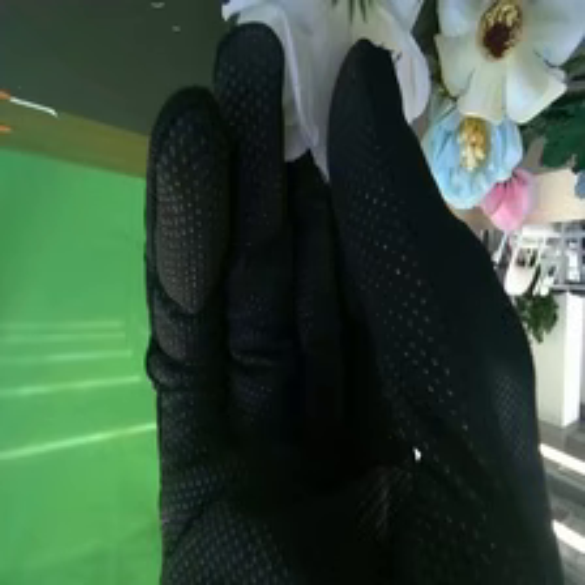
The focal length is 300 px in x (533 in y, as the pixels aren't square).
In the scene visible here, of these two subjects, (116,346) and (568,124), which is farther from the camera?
(116,346)

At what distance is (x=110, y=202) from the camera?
3.535 feet

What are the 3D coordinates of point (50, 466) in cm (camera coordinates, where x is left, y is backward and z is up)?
(84.0, -100.5, -34.0)

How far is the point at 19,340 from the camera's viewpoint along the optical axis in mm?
948

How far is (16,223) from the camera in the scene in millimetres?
935

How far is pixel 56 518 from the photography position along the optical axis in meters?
1.017

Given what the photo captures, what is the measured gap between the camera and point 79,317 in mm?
1044

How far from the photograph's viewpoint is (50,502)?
1007 millimetres

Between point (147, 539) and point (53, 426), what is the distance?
43.8 cm

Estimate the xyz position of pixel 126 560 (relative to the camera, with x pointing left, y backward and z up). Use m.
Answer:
(0.673, -1.166, -0.606)

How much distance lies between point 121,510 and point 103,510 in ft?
0.208

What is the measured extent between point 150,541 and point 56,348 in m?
0.567

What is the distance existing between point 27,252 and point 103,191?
0.245 metres

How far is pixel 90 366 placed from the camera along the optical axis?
1.068 meters

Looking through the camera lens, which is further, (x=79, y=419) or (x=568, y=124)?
(x=79, y=419)

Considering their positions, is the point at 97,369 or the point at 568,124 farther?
the point at 97,369

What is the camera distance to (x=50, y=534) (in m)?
1.009

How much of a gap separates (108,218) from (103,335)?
0.805 ft

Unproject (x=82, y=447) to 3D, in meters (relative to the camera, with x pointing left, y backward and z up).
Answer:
(0.774, -1.061, -0.322)

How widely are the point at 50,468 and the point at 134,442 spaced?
257 mm

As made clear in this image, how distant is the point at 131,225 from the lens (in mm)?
1122
